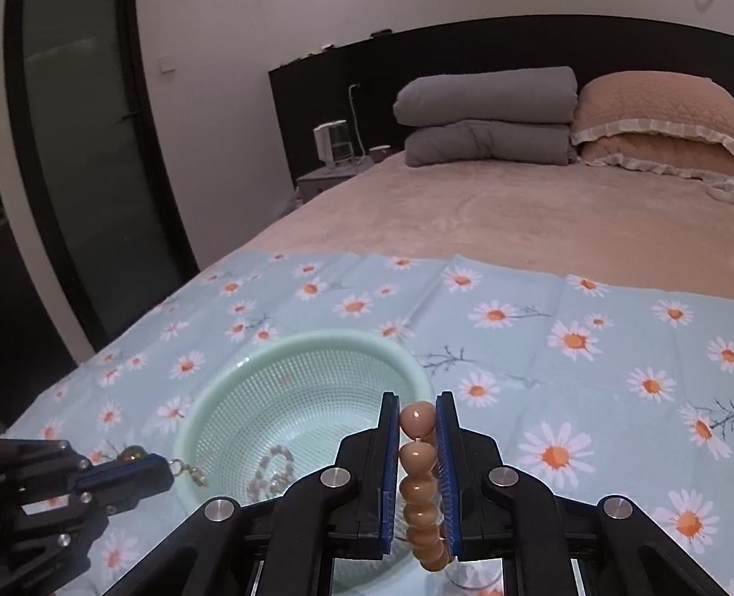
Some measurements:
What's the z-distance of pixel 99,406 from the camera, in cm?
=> 44.2 cm
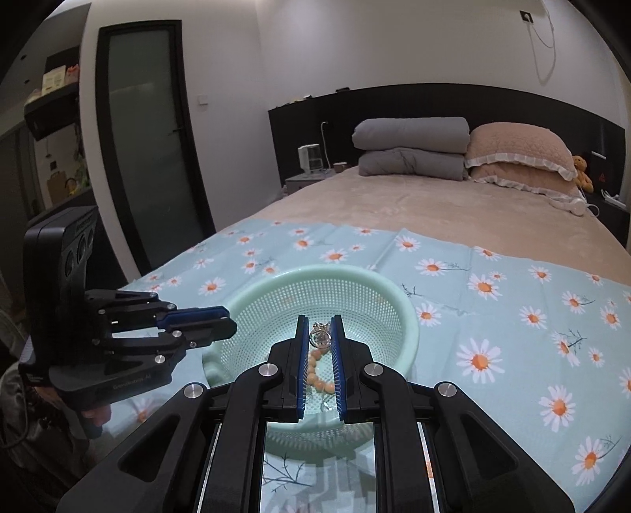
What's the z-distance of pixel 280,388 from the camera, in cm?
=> 6.8 cm
